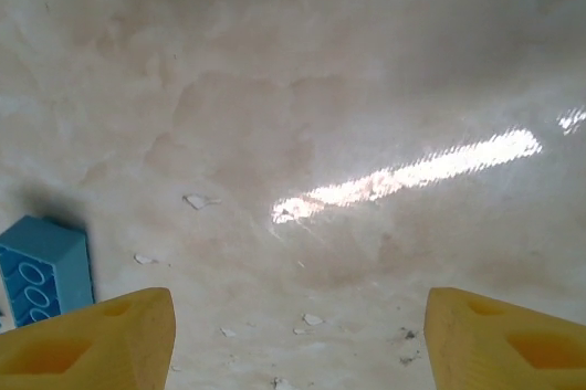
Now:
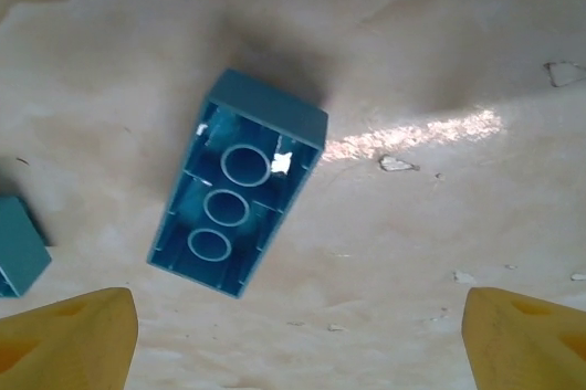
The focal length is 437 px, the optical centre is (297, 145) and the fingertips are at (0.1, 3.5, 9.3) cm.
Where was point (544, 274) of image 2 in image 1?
[275, 329]
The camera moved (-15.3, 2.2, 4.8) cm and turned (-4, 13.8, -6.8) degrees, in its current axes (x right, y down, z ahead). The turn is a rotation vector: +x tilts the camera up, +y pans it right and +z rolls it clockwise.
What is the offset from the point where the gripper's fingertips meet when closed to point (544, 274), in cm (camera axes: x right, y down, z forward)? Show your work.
Same point in image 1: (275, 329)
Lens distortion: small
Corrected for the turn = (275, 329) rotated by (4, -13.8, 6.8) degrees = (148, 292)
Shift in x = 148 - 544 = -396 px
Pixels from centre = 148 - 297 = -149 px
Depth = (focal length * move right - pixels from centre * move ahead) / shift = (437 * (-15.3) - (-149) * 4.8) / (-396) = (-6686.1 - (-715.2)) / (-396) = -5970.9 / (-396) = 15.1 cm
Right of the camera = (x - centre x) * depth / focal length = (544 - 297) * 15.1 / 437 = 8.5 cm
Down from the camera = (y - centre y) * depth / focal length = (274 - 145) * 15.1 / 437 = 4.5 cm
From the fingertips = (right, down, depth) - fingertips = (8.5, 4.5, 15.1) - (0.1, 3.5, 9.3) = (8.4, 1.0, 5.8) cm
Between the fingers? no
